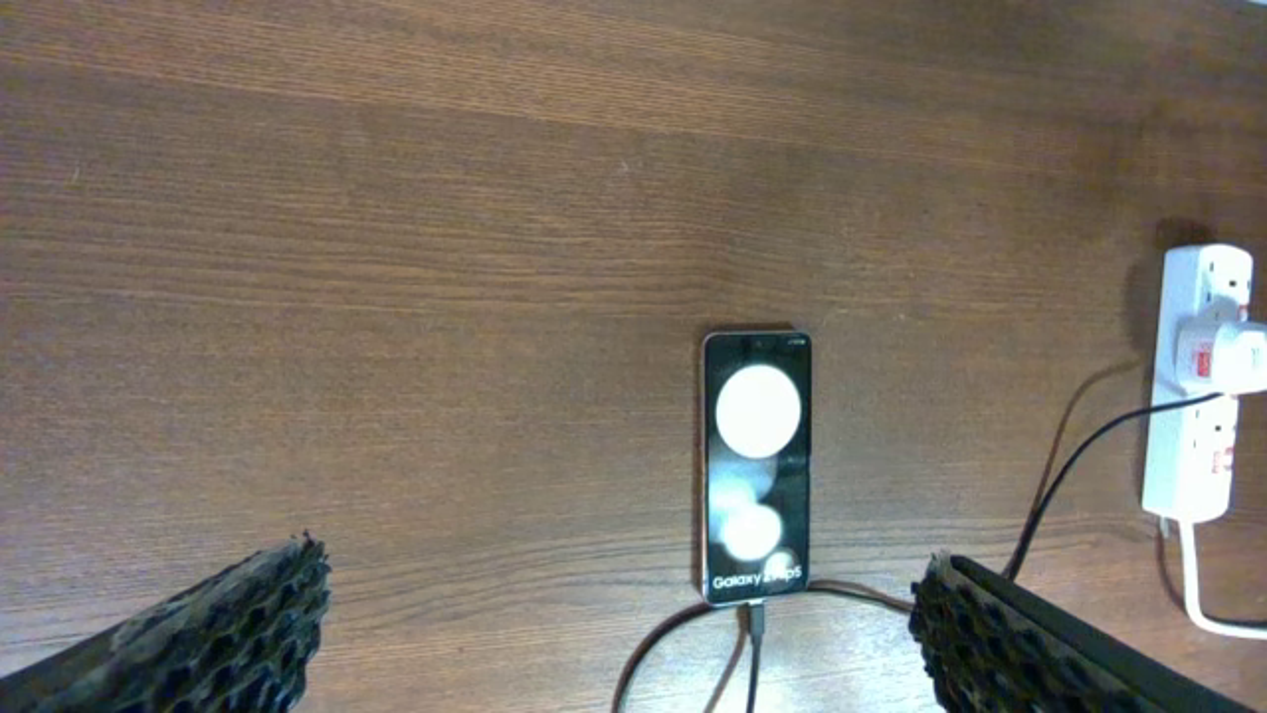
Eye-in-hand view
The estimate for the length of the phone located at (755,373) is 16.3 centimeters.
